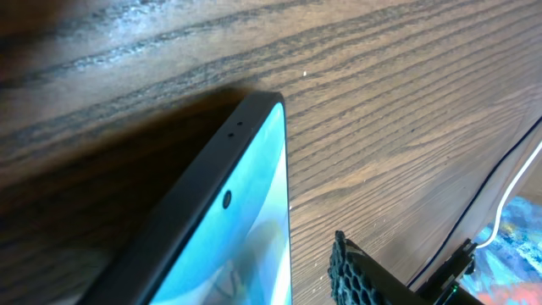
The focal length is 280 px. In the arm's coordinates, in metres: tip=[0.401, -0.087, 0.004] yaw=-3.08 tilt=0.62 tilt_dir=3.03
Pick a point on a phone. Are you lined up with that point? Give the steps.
Phone: pixel (206, 257)
Spot straight below the gripper: (244, 221)
Gap right in the picture ≈ -0.026 m
Gap up in the picture ≈ 0.032 m (as if seen from straight overhead; perspective puts the point's pixel below the landing spot)
Picture right, in the arm's axes = (cos(yaw), sin(yaw)) = (cos(-3.08), sin(-3.08)) = (-0.998, -0.062)
Picture up, in the arm's axes = (-sin(yaw), cos(yaw)) = (0.062, -0.998)
Move = gap right · picture right + gap up · picture up = -0.026 · (-0.998, -0.062) + 0.032 · (0.062, -0.998) = (0.028, -0.030) m
Target = tip + move = (0.401, -0.087) + (0.028, -0.030) = (0.429, -0.117) m
Length of the move = √(0.028² + (-0.030)²) = 0.041 m
Lined up (within 0.02 m)? 0.041 ≥ 0.02, so no
